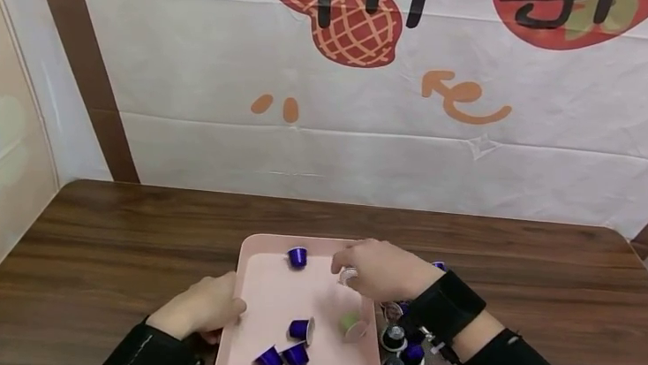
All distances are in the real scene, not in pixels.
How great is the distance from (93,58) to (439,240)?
0.60 metres

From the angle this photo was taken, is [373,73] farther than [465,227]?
No

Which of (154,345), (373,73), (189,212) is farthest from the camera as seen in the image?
(189,212)

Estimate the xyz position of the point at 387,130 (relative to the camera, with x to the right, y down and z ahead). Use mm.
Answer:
(100, -89, 656)

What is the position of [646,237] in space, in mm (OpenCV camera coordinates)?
(619, 118, 800)

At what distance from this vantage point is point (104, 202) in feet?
2.34

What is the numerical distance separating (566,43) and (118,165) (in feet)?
2.34

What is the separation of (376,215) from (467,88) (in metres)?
0.28

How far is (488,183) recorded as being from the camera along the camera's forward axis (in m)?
0.73

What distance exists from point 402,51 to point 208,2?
9.96 inches

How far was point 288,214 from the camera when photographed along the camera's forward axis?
73.4cm

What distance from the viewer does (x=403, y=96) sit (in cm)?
61.6

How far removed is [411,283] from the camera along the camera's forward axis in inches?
16.80

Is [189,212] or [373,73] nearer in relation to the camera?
[373,73]

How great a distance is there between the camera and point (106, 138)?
0.67 meters

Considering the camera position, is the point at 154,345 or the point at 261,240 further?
the point at 261,240

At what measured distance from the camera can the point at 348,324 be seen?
0.56 m

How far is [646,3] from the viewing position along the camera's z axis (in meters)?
0.52

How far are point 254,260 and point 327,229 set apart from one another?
0.13m

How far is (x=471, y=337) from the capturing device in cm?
40.0

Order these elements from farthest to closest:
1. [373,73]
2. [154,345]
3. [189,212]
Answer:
[189,212]
[373,73]
[154,345]

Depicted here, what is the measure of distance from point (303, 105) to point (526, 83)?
0.32 m

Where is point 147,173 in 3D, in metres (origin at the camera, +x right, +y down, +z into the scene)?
(-0.301, -0.018, 0.734)
